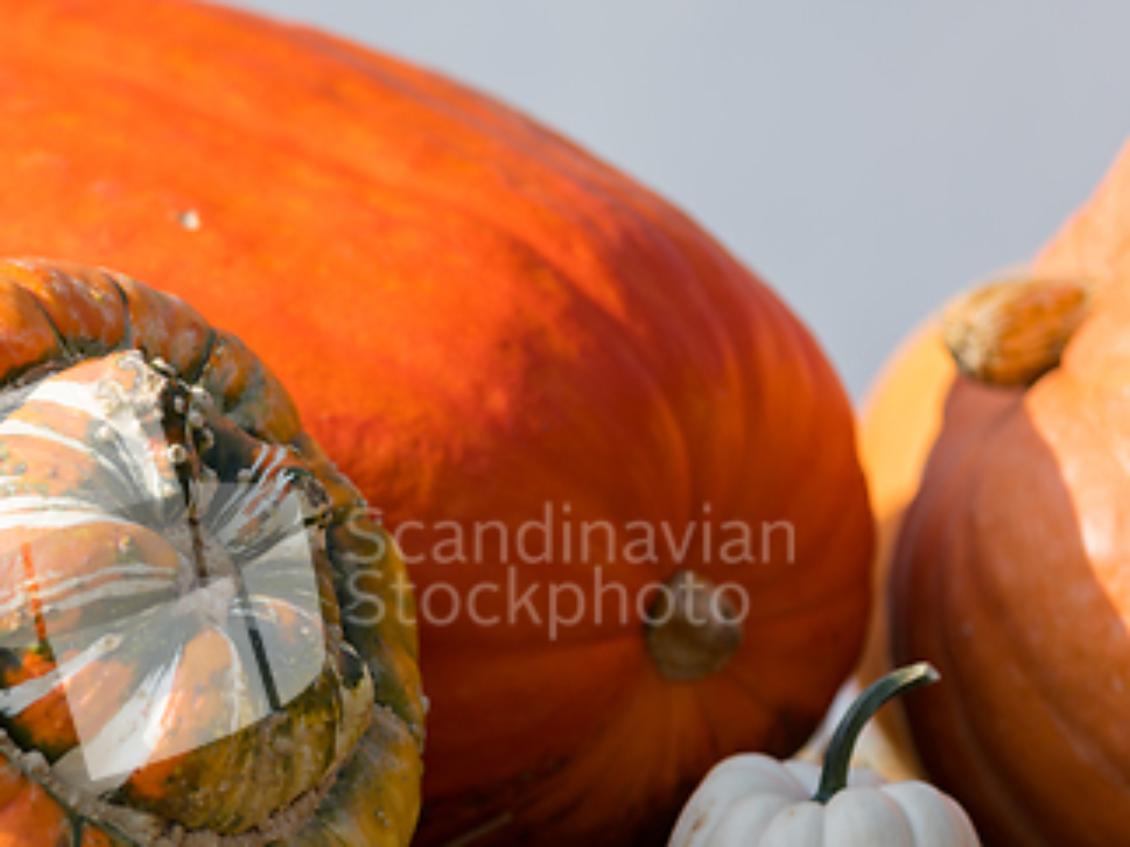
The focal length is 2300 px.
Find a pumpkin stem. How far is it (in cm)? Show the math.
Position in the image: (1012, 327)
Opposite edges: (946, 348), (1089, 302)
Size in the image = √((1089 - 946)² + (348 - 302)²) = 150 px
Physical size ≈ 4.7 cm
Depth = focal length · physical size / size in the image = 2300 · 4.7 / 150 = 72.1 cm
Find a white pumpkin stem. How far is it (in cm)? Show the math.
Position in the image: (862, 722)
Opposite edges: (813, 799), (921, 663)
Size in the image = √((921 - 813)² + (799 - 663)²) = 174 px
Physical size ≈ 4.6 cm
Depth = focal length · physical size / size in the image = 2300 · 4.6 / 174 = 60.8 cm
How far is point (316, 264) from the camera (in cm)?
67.4
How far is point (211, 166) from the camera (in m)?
0.695
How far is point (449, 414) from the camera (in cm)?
65.5
